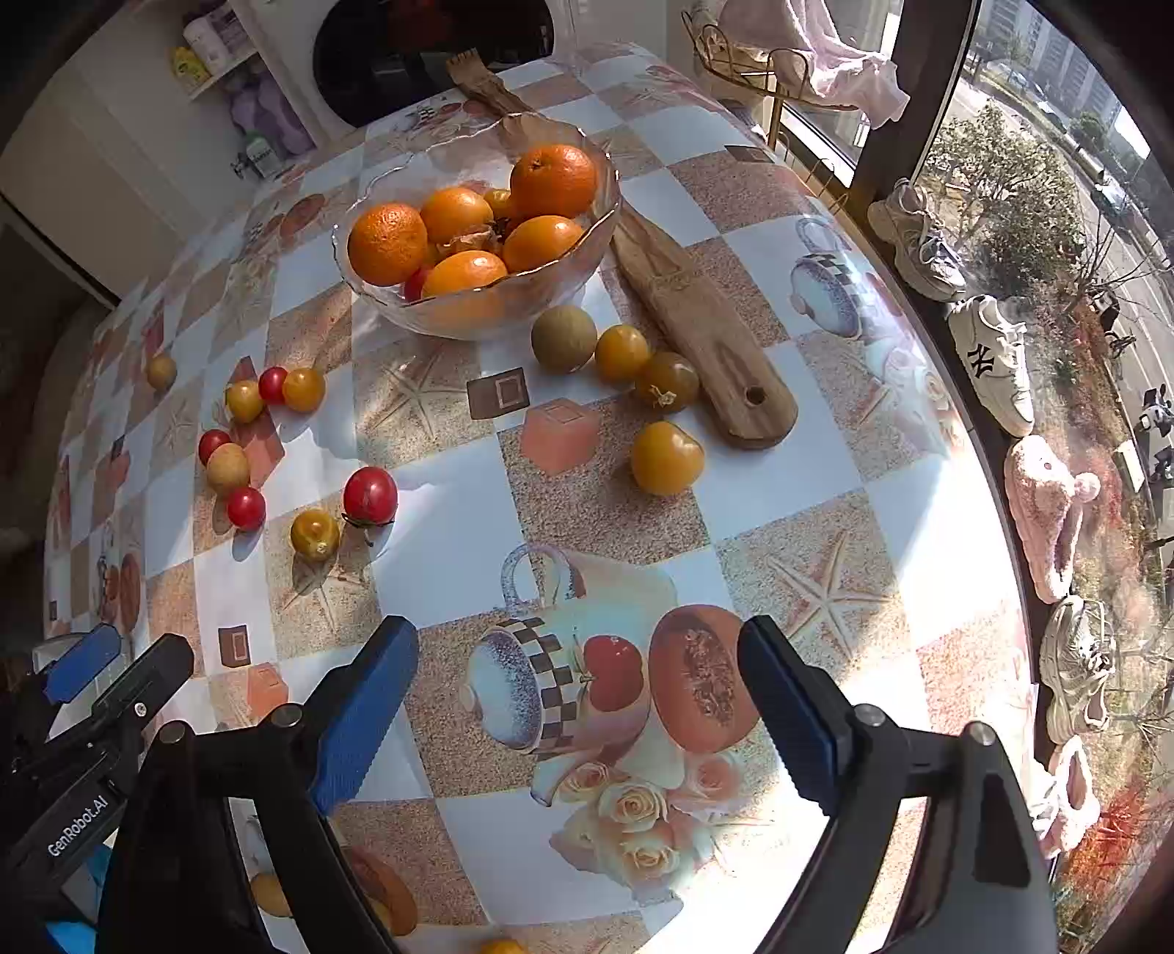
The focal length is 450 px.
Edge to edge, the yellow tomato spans 25 mm.
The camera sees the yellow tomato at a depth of 142 mm.
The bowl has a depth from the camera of 146 mm.
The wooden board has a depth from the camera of 167 mm.
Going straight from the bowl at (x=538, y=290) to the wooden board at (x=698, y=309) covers 66 mm.
